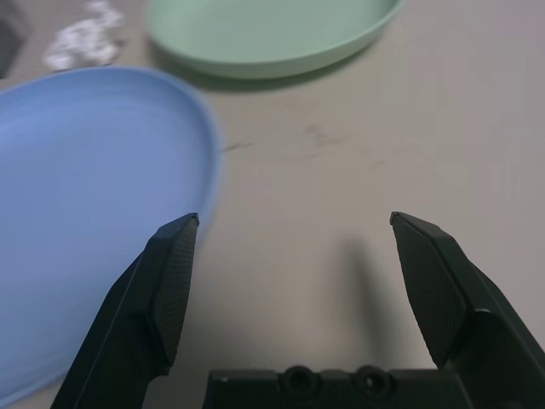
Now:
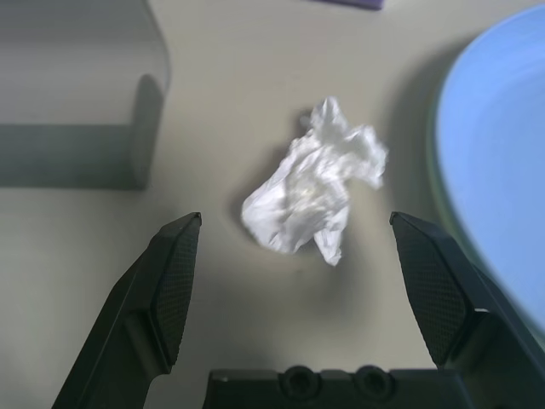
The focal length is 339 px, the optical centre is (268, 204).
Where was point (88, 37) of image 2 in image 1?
out of view
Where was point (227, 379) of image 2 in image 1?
on the gripper
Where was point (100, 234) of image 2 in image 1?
out of view
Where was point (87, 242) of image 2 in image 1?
out of view
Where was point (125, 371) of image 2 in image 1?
on the gripper
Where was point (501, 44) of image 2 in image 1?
out of view
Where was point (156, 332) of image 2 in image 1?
on the gripper
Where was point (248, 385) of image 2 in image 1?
on the gripper
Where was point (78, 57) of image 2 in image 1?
out of view
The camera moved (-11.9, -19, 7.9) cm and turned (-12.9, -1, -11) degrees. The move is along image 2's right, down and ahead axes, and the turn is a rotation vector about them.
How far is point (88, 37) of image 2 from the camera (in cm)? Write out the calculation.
Match in image 1: out of view, so can't triangulate
Estimated depth ≈ 20.3 cm
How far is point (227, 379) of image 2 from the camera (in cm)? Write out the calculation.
Match in image 1: it moves with the camera, so can't triangulate
Estimated depth ≈ 6.2 cm
